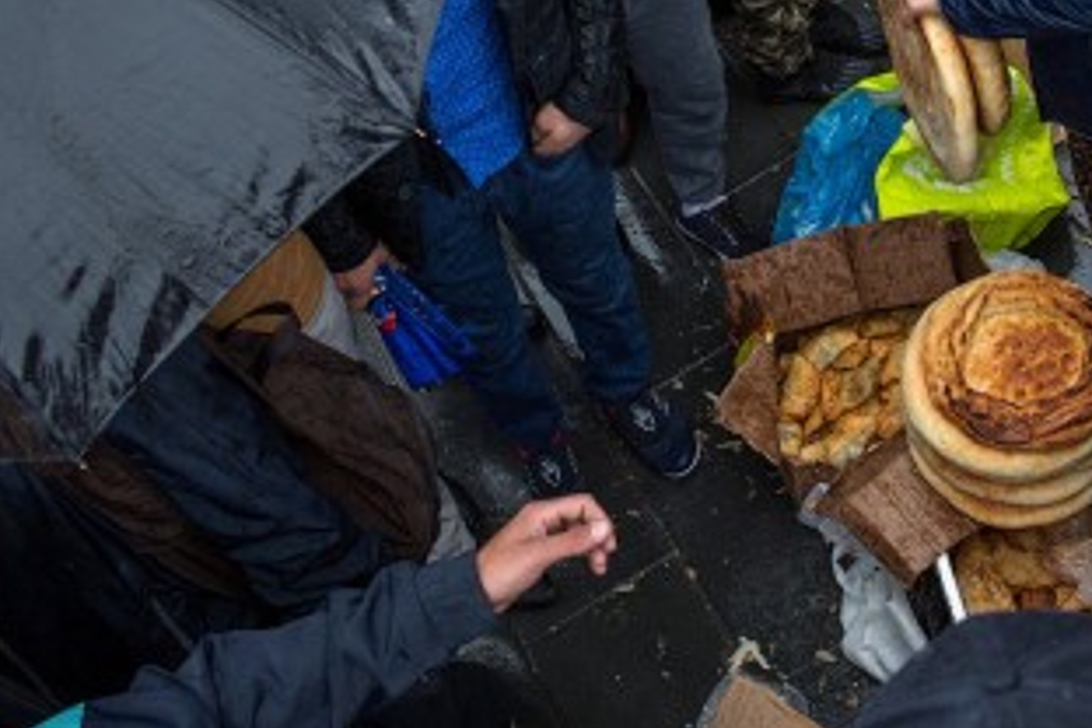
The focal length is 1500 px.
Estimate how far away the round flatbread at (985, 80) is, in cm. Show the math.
Edges: (972, 37), (994, 135)
Physical size: about 24.2 cm
Size in pixels = sqrt((994 - 972)^2 + (135 - 37)^2) = 100 px
Distance = focal length * physical size / size in pixels = 1500 * 24.2 / 100 = 363.0 cm
